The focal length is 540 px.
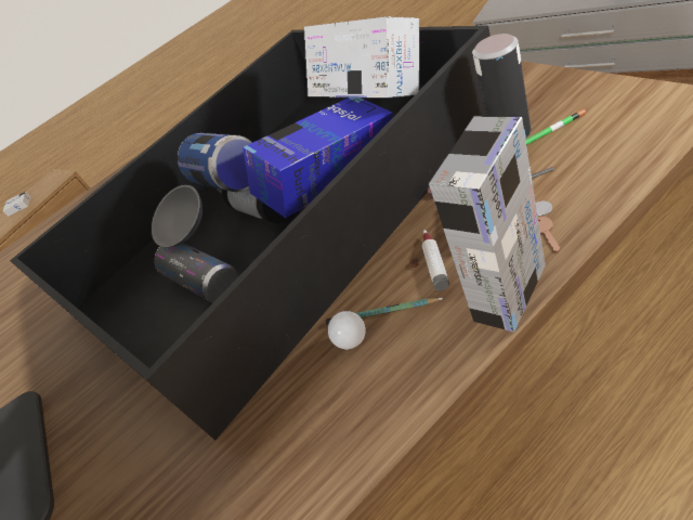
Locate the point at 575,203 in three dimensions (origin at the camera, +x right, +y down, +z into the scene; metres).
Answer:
(0.257, -0.064, 0.602)

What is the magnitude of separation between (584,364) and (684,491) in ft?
1.128

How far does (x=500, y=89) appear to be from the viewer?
0.652 meters

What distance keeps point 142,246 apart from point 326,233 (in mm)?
408

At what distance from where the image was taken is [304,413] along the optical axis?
53.9cm

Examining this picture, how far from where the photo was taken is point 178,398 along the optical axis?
0.506 m

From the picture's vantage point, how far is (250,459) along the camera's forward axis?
0.524m

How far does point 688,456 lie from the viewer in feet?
3.706

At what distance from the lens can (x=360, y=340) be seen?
55.7cm

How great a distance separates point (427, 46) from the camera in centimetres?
78.6

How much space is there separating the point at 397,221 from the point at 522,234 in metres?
0.217

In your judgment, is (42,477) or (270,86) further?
(270,86)

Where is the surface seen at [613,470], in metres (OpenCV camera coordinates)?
(0.578, 0.456, 1.162)

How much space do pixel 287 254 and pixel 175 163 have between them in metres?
0.403

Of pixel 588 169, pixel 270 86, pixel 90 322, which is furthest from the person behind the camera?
pixel 270 86

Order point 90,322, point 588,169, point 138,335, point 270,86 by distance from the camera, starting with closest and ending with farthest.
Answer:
point 90,322 < point 588,169 < point 138,335 < point 270,86

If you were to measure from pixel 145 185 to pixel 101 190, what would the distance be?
0.068 m

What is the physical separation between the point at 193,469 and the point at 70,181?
189.0 cm

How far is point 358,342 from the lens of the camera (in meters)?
0.558

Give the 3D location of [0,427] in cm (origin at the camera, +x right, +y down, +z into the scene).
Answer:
(-43.6, 21.1, 67.5)

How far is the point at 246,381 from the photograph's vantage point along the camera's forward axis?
564 mm
